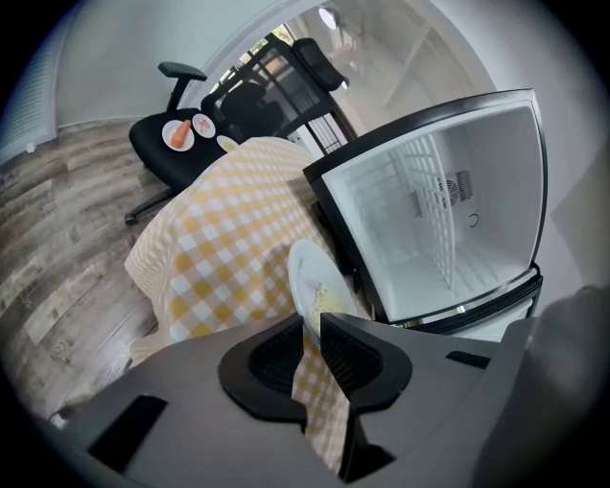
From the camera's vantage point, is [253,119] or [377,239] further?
[253,119]

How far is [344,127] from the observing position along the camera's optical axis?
713 millimetres

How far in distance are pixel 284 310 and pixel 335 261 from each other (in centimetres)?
16.4

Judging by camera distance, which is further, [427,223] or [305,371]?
[427,223]

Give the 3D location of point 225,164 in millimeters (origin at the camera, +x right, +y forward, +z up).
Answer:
(-84, 131, 84)

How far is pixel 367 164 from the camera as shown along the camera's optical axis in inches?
12.70

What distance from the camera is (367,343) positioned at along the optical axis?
6.0cm

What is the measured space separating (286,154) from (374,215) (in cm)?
28.6

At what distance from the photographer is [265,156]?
7.90 inches

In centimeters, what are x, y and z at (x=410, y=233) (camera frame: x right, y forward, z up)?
(32.1, 38.4, 3.2)

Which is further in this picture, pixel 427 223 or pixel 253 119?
pixel 253 119

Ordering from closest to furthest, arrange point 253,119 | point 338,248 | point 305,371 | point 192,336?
1. point 192,336
2. point 305,371
3. point 338,248
4. point 253,119

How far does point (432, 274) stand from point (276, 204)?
435mm

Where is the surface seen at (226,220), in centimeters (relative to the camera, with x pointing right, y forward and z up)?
(-6.6, 11.4, 1.9)

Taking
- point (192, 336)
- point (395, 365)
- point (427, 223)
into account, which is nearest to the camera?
point (395, 365)

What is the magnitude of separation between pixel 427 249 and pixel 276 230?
17.62 inches

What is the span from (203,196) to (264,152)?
0.146 metres

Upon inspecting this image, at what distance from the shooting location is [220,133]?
524 millimetres

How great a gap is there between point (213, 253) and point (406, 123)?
0.245 meters

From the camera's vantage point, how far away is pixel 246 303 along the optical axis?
102 millimetres

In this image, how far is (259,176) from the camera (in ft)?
0.566

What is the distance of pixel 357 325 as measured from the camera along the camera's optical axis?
3.30 inches

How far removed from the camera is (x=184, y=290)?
0.236 feet
